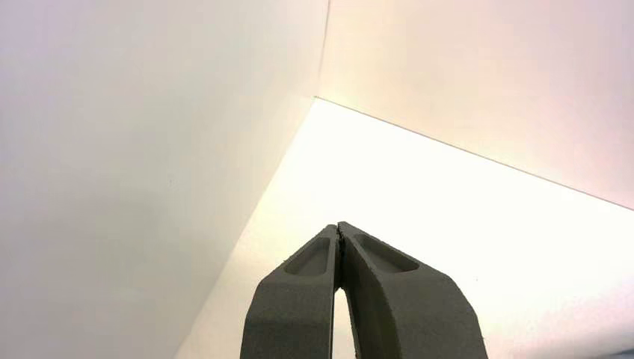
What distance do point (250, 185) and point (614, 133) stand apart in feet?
1.698

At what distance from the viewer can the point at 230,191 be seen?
1.292 feet

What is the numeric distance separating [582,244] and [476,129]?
9.61 inches

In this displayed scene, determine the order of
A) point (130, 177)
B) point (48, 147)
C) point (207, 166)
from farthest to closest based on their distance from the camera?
point (207, 166), point (130, 177), point (48, 147)

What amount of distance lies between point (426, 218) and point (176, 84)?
1.368ft

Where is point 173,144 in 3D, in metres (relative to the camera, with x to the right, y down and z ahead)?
(-0.112, -0.028, 0.254)

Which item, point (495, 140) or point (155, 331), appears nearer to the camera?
point (155, 331)

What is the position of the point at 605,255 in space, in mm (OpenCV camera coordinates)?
(453, 117, 502)

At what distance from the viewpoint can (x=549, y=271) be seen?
0.485m

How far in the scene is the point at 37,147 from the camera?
155 millimetres

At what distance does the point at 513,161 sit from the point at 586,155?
0.326 ft

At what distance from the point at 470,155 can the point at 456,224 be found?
145 millimetres

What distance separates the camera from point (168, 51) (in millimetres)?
213

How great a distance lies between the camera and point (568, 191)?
55.6cm

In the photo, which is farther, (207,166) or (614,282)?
(614,282)

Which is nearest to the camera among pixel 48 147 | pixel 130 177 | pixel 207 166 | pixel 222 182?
pixel 48 147

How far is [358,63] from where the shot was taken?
52.5 cm

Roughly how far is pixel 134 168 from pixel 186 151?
5.7cm

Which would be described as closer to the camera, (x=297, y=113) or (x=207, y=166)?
(x=207, y=166)

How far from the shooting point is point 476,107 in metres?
0.505

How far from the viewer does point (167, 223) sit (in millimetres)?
287

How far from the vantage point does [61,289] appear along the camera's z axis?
20.0cm

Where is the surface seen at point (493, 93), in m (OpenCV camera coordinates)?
(0.261, -0.129, 0.476)
